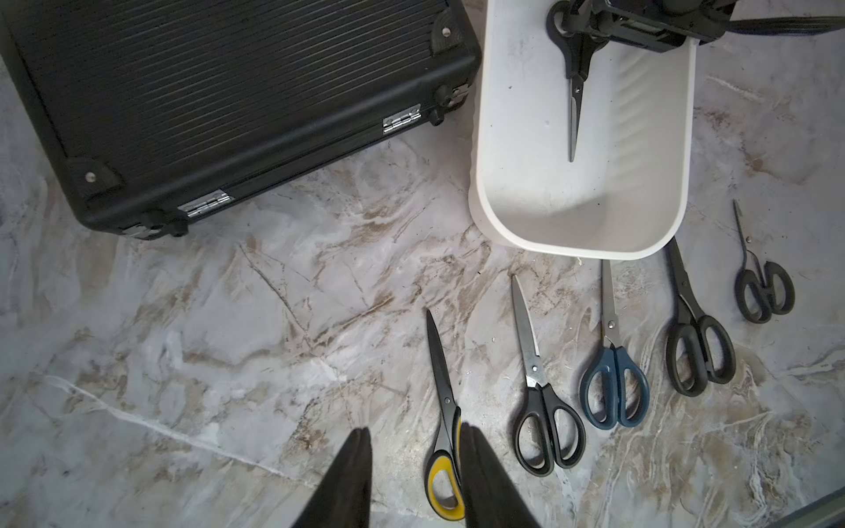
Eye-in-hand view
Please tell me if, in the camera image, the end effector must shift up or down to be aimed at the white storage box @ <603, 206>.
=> Up
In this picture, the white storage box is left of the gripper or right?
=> Right
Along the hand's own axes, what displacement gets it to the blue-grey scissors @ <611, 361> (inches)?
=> Right: 7.0 inches, then down: 4.0 inches, then forward: 5.6 inches
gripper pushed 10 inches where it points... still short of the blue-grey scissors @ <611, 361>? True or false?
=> False
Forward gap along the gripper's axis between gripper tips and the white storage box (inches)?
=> 8.4 inches
